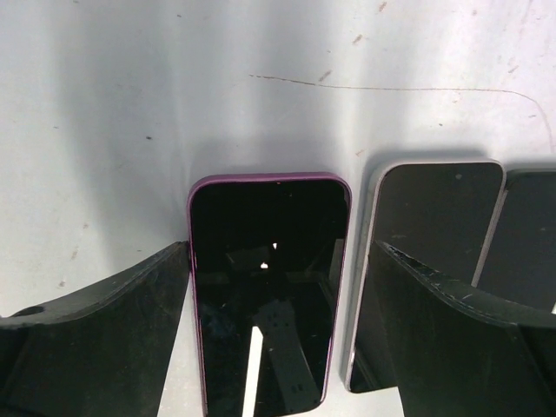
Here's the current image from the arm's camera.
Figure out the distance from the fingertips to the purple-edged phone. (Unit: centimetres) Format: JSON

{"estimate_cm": 3.0}

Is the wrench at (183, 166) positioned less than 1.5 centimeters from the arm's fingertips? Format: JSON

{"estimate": null}

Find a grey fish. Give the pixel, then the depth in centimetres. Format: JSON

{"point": null, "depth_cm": null}

